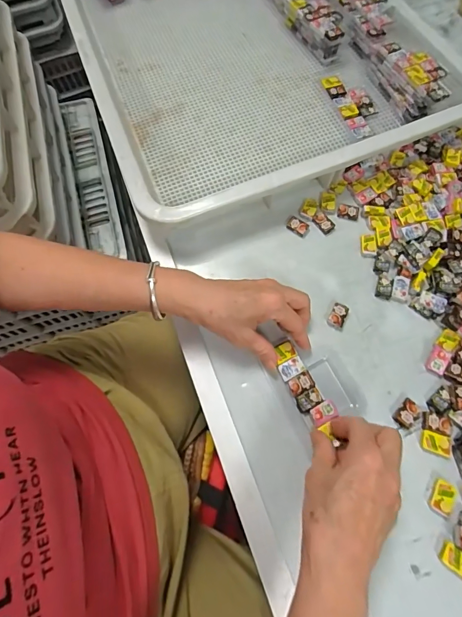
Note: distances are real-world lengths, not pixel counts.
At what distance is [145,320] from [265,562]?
0.980 ft

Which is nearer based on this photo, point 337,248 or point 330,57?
point 337,248

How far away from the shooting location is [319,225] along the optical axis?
1.523 ft

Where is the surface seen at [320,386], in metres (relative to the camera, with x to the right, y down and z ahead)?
(0.092, 0.073, 0.421)

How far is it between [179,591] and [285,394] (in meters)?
0.205

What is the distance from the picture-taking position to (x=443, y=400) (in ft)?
1.340

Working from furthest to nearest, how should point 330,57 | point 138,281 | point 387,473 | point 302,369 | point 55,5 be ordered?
1. point 55,5
2. point 330,57
3. point 302,369
4. point 138,281
5. point 387,473

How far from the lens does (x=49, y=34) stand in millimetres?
798

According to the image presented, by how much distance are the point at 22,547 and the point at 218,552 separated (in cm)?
32.0

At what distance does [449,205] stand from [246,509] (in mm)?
405

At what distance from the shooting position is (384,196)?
47.5 cm

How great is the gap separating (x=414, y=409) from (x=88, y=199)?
66.7cm

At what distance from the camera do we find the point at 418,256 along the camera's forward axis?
433mm

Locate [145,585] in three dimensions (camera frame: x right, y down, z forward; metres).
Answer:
(-0.069, 0.215, 0.365)

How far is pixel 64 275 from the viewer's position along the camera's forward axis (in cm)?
34.7

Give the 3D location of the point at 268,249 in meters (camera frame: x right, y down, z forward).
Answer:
(0.047, -0.079, 0.466)

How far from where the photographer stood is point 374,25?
0.485m

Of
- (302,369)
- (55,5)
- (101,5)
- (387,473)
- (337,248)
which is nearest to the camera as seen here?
(387,473)

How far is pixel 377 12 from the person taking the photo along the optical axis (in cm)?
49.1

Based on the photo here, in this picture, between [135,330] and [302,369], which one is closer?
[302,369]

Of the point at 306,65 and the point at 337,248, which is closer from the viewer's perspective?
the point at 337,248

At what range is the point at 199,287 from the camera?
367 mm

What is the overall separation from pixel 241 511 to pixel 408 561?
0.148 meters
